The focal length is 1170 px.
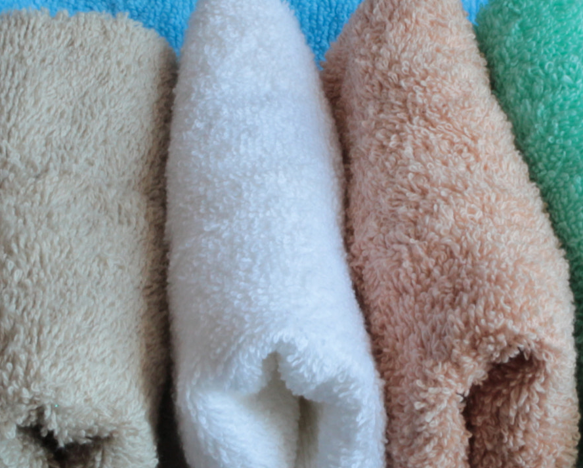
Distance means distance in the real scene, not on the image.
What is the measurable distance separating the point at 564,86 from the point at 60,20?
200 mm

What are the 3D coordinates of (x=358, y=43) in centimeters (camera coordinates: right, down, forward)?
(3, -8, 48)

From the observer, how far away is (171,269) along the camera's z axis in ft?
1.29

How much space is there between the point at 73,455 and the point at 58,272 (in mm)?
59

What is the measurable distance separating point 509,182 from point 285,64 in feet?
0.36

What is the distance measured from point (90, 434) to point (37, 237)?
69mm

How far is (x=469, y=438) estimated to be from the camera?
38 centimetres

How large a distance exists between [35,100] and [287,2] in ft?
0.59

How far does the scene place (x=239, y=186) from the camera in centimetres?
40

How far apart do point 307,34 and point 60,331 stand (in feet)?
0.94

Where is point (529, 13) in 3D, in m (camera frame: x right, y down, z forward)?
(0.10, -0.09, 0.47)

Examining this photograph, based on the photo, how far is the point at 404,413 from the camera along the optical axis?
14.4 inches

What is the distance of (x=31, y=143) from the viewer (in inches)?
16.7

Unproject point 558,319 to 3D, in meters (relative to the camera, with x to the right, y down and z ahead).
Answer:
(0.08, 0.03, 0.36)

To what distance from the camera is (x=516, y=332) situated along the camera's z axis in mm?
349

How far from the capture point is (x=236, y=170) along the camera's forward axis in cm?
40

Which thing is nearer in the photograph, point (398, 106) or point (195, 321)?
point (195, 321)

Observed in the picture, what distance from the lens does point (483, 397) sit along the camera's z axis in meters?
0.38

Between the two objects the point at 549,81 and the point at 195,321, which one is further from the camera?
the point at 549,81

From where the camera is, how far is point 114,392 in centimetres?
36

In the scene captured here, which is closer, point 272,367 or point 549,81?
point 272,367
